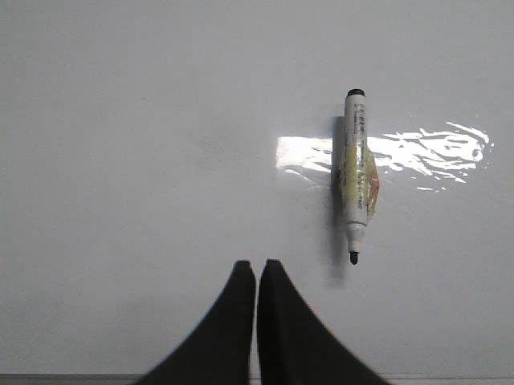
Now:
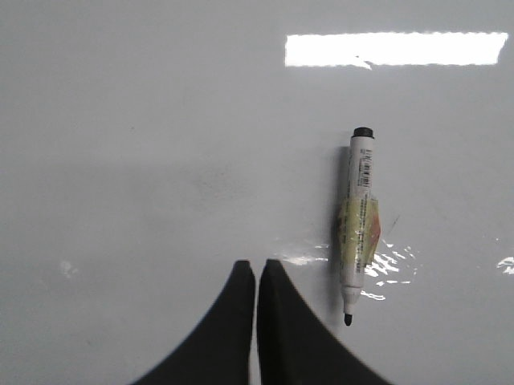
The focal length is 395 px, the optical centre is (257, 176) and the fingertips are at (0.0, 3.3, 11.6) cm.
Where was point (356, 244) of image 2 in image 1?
[357, 183]
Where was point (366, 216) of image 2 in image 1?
[364, 160]
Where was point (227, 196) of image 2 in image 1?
[231, 155]
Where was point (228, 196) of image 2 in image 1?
[232, 155]
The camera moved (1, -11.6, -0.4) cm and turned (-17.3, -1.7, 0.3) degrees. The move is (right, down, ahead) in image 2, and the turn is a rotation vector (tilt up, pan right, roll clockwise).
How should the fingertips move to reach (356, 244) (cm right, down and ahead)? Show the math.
In image 1: (357, 183)
Lens distortion: small
With the camera's turn undone = (357, 183) rotated by (17.3, 1.7, -0.3) degrees = (374, 60)
Parallax in y = 60 − 244 = -184 px
Pixels from centre = 60 − 176 = -116 px
Depth = (focal length × move down − pixels from centre × move ahead) ÷ parallax = (395 × (-11.6) − (-116) × (-0.4)) ÷ (-184) = (-4582 − 46.4) ÷ (-184) = -4628.4 ÷ (-184) = 25.2 cm
Right of the camera = (x − centre x) × depth ÷ focal length = (356 − 257) × 25.2 ÷ 395 = 6.3 cm
Down from the camera = (y − centre y) × depth ÷ focal length = (244 − 176) × 25.2 ÷ 395 = 4.3 cm
Offset = (right, down, depth) − fingertips = (6.3, 4.3, 25.2) − (0.0, 3.3, 11.6) = (6.3, 1.0, 13.6) cm
Is that point where the fingertips would close? no
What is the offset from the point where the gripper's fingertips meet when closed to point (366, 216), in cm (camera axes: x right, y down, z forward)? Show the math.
In image 1: (364, 160)
Lens distortion: small
With the camera's turn undone = (364, 160) rotated by (17.3, 1.7, -0.3) degrees = (383, 34)
Parallax in y = 34 − 216 = -182 px
Pixels from centre = 34 − 176 = -142 px
Depth = (focal length × move down − pixels from centre × move ahead) ÷ parallax = (395 × (-11.6) − (-142) × (-0.4)) ÷ (-182) = (-4582 − 56.8) ÷ (-182) = -4638.8 ÷ (-182) = 25.5 cm
Right of the camera = (x − centre x) × depth ÷ focal length = (366 − 257) × 25.5 ÷ 395 = 7.0 cm
Down from the camera = (y − centre y) × depth ÷ focal length = (216 − 176) × 25.5 ÷ 395 = 2.6 cm
Offset = (right, down, depth) − fingertips = (7.0, 2.6, 25.5) − (0.0, 3.3, 11.6) = (7.0, -0.7, 13.9) cm
Is that point where the fingertips would close? no
